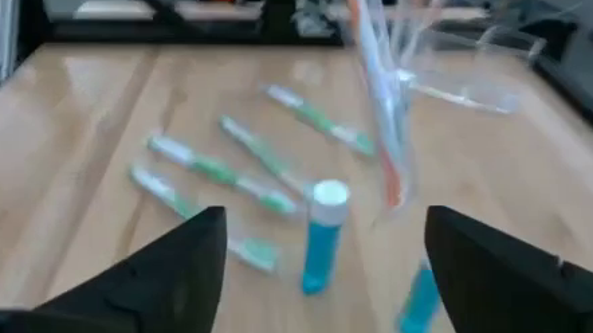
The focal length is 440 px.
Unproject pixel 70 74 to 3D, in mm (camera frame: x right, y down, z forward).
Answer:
(-300, -122, 558)

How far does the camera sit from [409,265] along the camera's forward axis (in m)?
0.344

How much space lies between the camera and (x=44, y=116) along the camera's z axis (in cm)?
48.1

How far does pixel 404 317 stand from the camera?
0.962ft

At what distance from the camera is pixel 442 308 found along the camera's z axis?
1.040ft

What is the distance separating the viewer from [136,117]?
486 mm

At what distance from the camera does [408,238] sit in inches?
14.42

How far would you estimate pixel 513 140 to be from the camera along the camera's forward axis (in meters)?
0.482

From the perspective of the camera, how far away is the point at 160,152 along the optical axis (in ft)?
1.439

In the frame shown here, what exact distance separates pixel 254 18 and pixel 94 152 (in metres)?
0.360

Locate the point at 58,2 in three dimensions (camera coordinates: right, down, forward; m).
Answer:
(-1.574, -1.086, 2.746)

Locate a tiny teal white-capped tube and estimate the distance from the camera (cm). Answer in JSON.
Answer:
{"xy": [322, 234], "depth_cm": 28.3}

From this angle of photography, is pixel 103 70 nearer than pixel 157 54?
Yes

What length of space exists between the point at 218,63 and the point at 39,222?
1.061ft

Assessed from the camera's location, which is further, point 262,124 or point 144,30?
point 144,30

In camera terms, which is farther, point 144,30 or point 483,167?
point 144,30

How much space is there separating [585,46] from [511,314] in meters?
3.471

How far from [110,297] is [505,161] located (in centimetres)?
46.0
